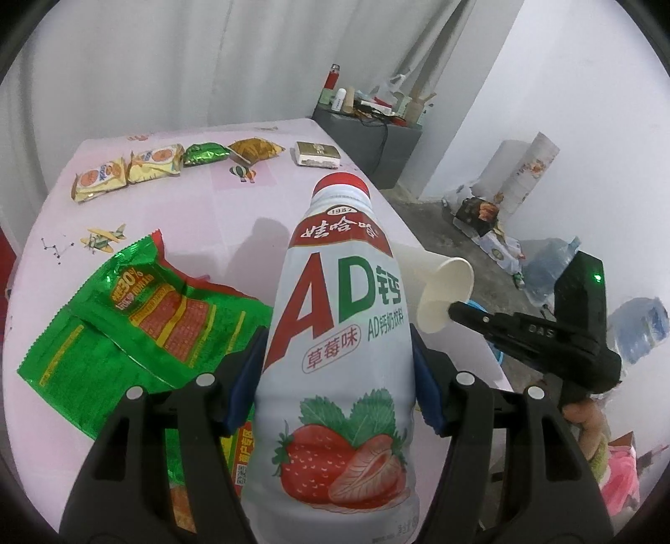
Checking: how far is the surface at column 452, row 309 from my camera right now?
22.1 cm
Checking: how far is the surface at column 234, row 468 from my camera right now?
11.6 cm
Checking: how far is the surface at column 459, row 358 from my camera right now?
25.4 cm
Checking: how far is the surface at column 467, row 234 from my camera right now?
136.5 cm
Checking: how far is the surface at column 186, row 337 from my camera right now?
16.7 cm
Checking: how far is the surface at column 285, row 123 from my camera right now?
55.7 cm
